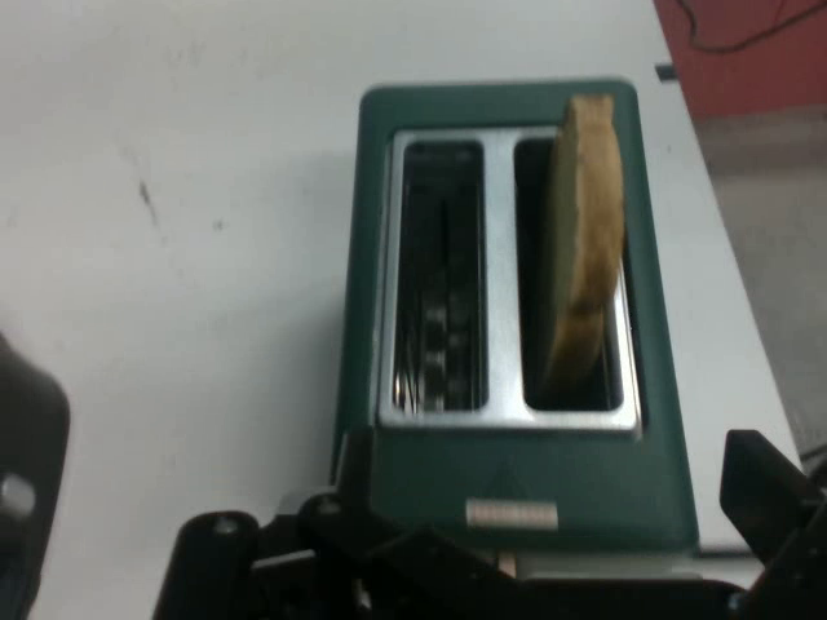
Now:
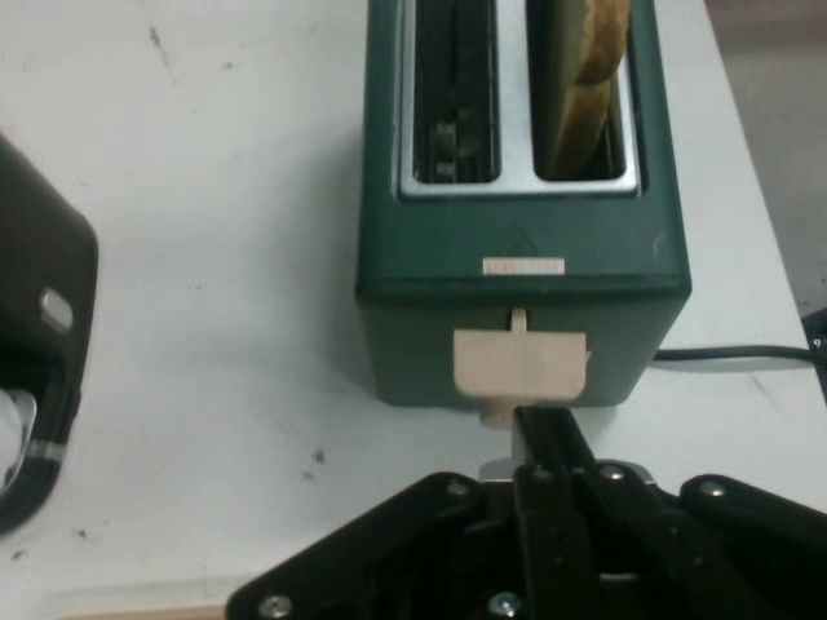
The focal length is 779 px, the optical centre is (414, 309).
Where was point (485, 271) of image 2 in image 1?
[468, 515]
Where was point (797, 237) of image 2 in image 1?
[800, 363]
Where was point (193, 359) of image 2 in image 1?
[161, 545]
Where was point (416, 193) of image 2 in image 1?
[395, 423]
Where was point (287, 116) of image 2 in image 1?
[276, 276]
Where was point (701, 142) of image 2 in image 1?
[700, 314]
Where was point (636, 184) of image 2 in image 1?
[636, 421]
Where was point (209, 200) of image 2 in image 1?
[190, 365]
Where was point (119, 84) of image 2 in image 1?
[106, 239]
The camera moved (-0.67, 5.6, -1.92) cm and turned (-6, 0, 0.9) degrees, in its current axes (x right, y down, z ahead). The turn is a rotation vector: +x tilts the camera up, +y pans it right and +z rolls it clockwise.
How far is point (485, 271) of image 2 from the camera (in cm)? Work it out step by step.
Same point in image 1: (468, 515)
Lens distortion: small
Corrected for the turn = (468, 515) rotated by (6, 0, -0.9) degrees = (469, 429)
Disparity in y = 429 - 271 = 158 px
Pixels from centre = 429 - 309 = 120 px
Depth = (focal length × move down - pixels from centre × move ahead) / disparity = (779 × 5.6 - 120 × (-1.92)) / 158 = (4362.4 - (-230.4)) / 158 = 4592.8 / 158 = 29.1 cm
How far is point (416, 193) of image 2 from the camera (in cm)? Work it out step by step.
Same point in image 1: (395, 423)
Lens distortion: small
Corrected for the turn = (395, 423) rotated by (6, 0, -0.9) degrees = (396, 341)
Disparity in y = 341 - 193 = 148 px
Pixels from centre = 341 - 309 = 32 px
Depth = (focal length × move down - pixels from centre × move ahead) / disparity = (779 × 5.6 - 32 × (-1.92)) / 148 = (4362.4 - (-61.44)) / 148 = 4423.84 / 148 = 29.9 cm
